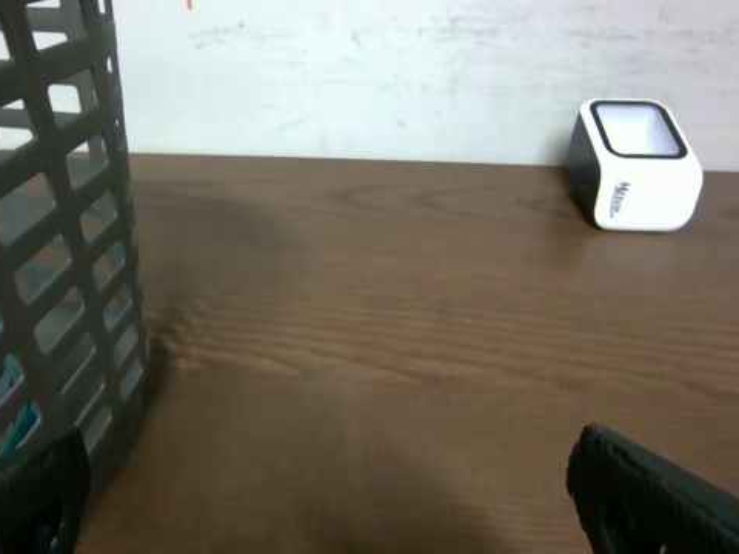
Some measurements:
**Give the range difference of point column 354, row 197 relative to point column 97, row 191. Roughly is fine. Don't use digits.**
Thirty-two centimetres.

**distance from camera to point column 631, row 93? Roughly is fine. Don't use digits.**
Fifty-six centimetres.

**how far point column 354, row 197 from point column 653, row 294
Roughly is fine. Don't use digits.**
Twenty-eight centimetres.

**is point column 481, row 77 closer than 24 centimetres to the camera**
No.

**Where along the depth axis is point column 653, row 294, counting from the camera? Roughly is fine. Don't use digits.**
Forty centimetres.

**distance from camera to point column 424, row 397? Roughly is fine. Don't use digits.**
Thirty-one centimetres.

